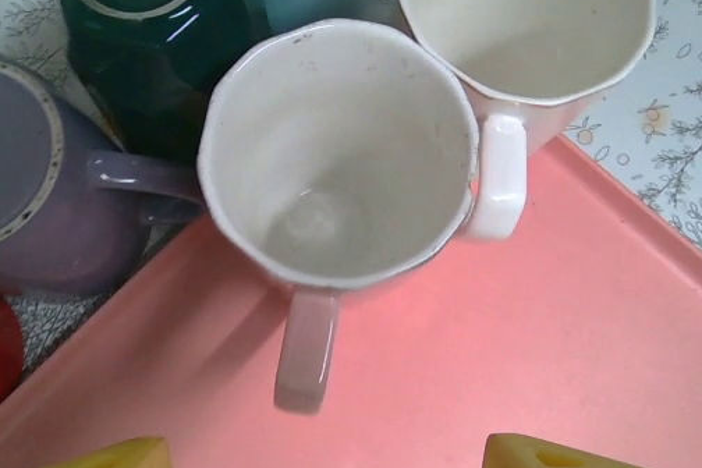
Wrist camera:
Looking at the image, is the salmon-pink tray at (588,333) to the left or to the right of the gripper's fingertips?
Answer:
right
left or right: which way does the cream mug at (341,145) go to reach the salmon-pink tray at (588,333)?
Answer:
right
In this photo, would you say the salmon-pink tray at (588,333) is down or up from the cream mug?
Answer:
down
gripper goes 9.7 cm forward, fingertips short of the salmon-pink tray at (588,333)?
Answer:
Yes.
